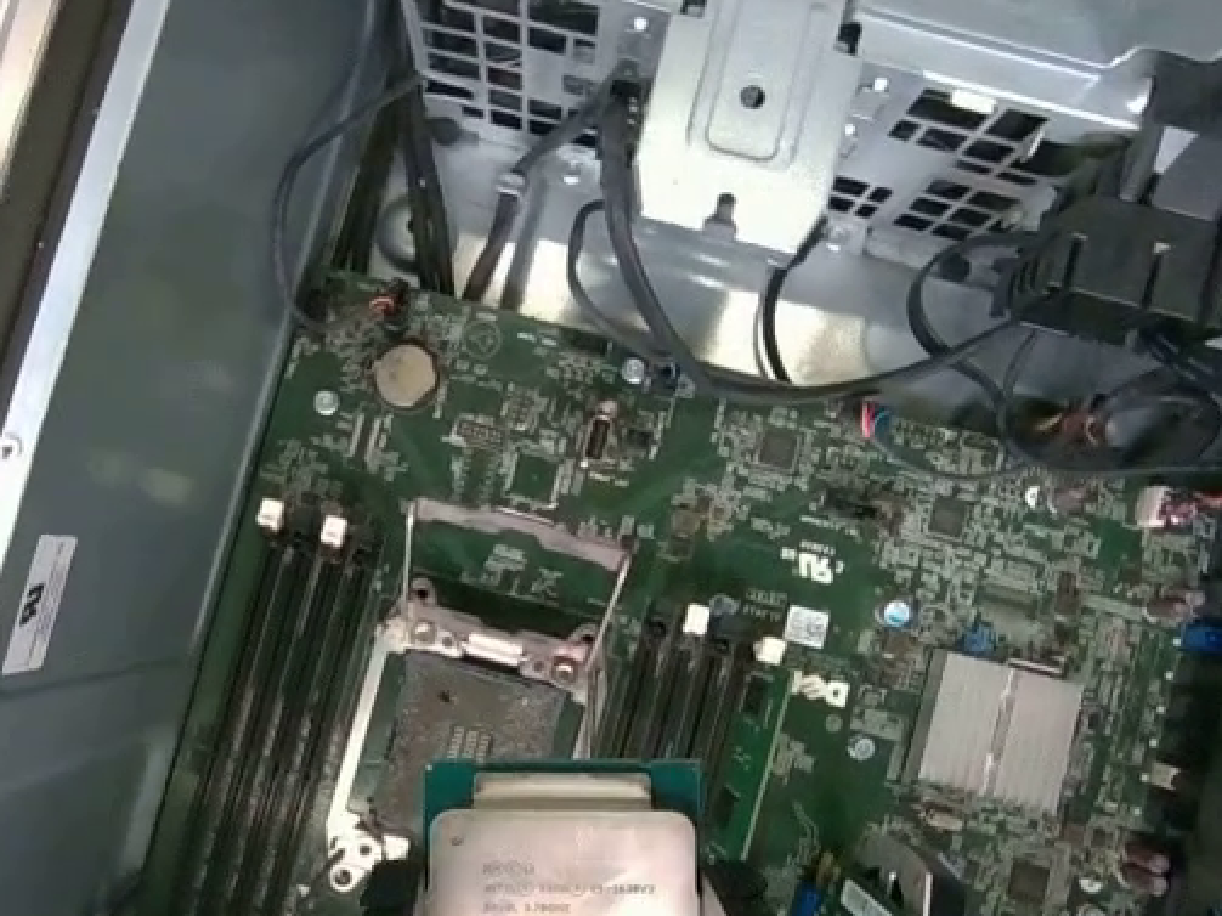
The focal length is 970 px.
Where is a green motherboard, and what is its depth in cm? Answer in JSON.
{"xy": [819, 598], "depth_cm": 30.8}
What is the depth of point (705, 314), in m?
0.33
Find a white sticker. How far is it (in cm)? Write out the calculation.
Pixel: (54, 552)
Endpoints: (21, 671), (58, 535)
Size in the image = sqrt((58 - 21)^2 + (671 - 535)^2) = 141 px
Actual size ≈ 3.0 cm
Distance from the camera = focal length * actual size / size in the image = 970 * 3.0 / 141 = 20.6 cm
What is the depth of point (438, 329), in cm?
31.7
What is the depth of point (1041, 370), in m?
0.32
